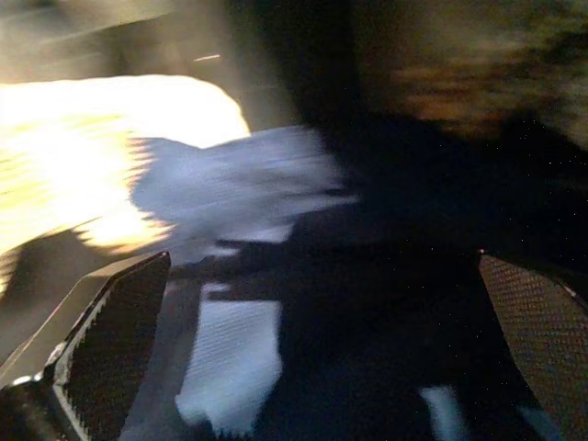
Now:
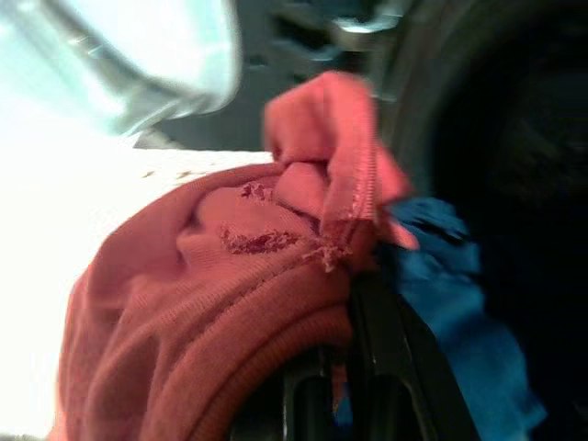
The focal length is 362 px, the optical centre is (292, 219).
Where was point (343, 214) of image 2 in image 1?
moved
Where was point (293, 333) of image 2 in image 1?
moved
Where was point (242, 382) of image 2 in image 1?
moved
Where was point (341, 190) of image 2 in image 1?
moved
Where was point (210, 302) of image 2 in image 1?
moved
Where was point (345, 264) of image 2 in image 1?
moved
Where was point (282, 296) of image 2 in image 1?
moved
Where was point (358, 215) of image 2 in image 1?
moved
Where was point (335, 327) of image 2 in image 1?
moved
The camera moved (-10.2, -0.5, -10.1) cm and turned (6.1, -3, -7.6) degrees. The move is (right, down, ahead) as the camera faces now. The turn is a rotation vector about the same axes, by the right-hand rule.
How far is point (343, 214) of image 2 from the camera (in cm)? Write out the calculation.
In image 1: it moved, so can't triangulate
Depth ≈ 9.6 cm
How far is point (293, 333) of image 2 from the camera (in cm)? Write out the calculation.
In image 1: it moved, so can't triangulate
Depth ≈ 8.0 cm
